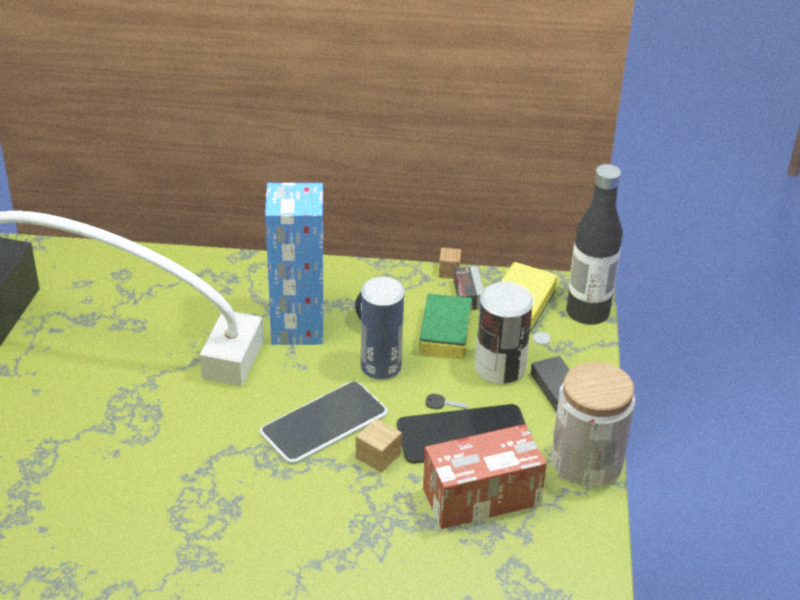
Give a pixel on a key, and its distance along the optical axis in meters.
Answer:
(440,402), 1.797 meters

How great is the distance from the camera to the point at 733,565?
270.6 cm

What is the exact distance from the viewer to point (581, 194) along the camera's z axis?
7.600ft

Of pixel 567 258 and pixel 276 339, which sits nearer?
pixel 276 339

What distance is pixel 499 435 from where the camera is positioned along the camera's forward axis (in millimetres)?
1660

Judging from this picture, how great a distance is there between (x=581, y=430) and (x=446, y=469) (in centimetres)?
16.2

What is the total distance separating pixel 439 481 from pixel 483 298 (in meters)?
0.267

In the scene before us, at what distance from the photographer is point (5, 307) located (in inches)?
72.88

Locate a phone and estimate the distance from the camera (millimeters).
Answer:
(322, 422), 1758 millimeters

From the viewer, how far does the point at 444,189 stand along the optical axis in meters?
2.331

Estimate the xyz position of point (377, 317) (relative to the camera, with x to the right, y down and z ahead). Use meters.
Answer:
(-0.028, 0.022, 1.757)

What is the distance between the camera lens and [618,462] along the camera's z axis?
1.684 metres

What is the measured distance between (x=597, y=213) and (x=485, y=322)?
8.11 inches

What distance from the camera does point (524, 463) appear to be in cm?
162.7

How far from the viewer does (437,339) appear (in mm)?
1847

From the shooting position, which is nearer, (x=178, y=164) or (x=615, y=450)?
(x=615, y=450)

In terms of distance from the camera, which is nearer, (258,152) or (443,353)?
(443,353)

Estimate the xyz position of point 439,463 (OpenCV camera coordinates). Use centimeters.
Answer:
(4.5, 18.6, 162.4)

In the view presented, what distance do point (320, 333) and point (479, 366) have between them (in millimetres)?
213
